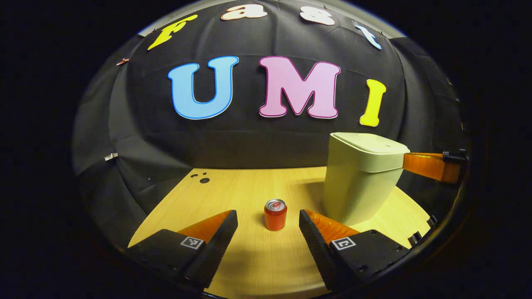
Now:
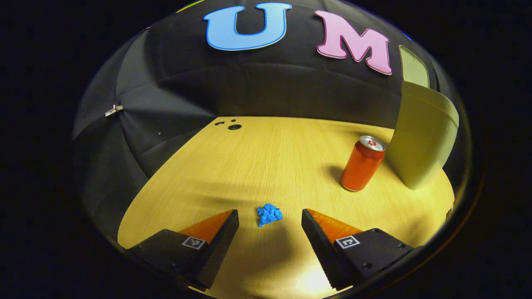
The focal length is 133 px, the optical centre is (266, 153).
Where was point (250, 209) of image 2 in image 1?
hidden
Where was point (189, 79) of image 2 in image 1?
[168, 138]
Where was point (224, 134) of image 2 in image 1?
[196, 186]
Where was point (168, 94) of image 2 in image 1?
[153, 148]
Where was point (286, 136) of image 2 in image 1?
[239, 189]
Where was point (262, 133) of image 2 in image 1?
[222, 186]
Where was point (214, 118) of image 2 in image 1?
[191, 170]
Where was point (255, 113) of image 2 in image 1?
[220, 167]
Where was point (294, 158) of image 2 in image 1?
[238, 208]
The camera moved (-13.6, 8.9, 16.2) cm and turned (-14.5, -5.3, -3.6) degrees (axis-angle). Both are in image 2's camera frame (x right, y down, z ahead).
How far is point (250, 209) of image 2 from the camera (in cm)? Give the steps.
Match in image 1: hidden, so can't triangulate
Depth by eye: about 19.8 cm
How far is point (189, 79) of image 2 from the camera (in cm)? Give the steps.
Match in image 1: (168, 138)
Lens distortion: too large to triangulate
Depth by eye: about 40.2 cm
